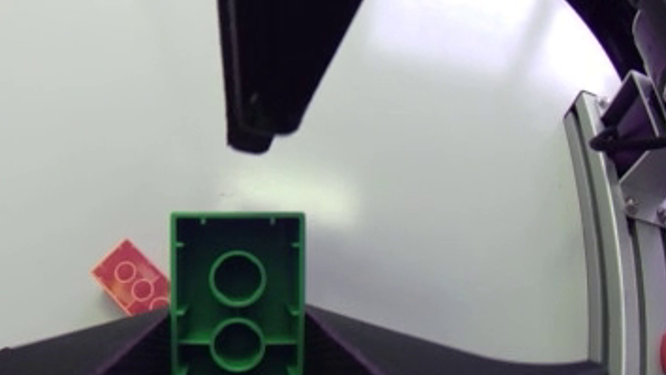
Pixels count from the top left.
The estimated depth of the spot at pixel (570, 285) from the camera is 0.266 m.
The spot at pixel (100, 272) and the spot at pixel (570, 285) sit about 0.311 m from each other.
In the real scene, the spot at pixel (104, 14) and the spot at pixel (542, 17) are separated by 0.496 m, point to point.
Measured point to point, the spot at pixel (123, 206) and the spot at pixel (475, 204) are 0.244 m apart.
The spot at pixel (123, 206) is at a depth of 0.265 m.
